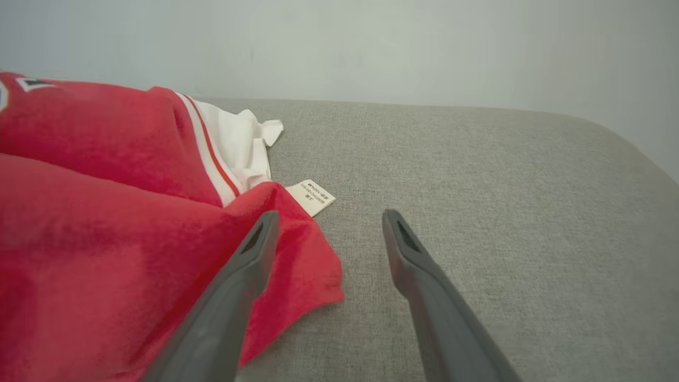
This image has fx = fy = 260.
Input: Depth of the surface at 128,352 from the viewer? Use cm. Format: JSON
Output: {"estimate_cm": 9.3}
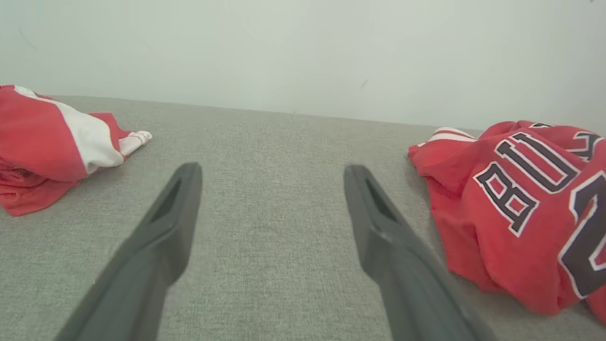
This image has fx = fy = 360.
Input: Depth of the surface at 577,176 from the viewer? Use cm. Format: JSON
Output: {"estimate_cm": 24.2}
